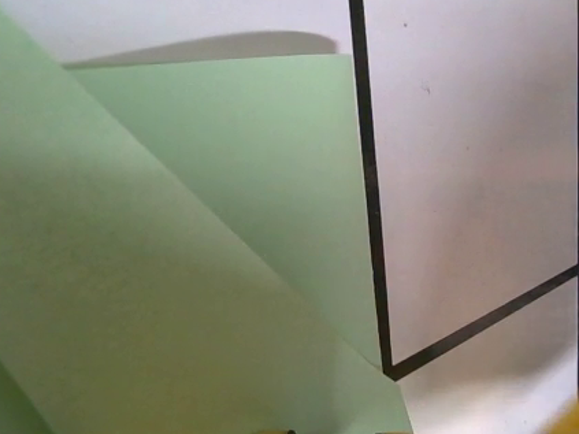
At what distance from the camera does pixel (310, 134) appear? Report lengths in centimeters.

9.7 centimeters

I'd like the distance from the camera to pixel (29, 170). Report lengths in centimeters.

6.7 centimeters

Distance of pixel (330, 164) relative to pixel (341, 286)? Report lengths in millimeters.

23 millimeters

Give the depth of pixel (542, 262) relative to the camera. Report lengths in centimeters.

15.7 centimeters

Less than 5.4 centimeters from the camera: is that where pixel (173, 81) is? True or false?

False

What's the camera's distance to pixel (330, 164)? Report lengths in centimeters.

10.0 centimeters

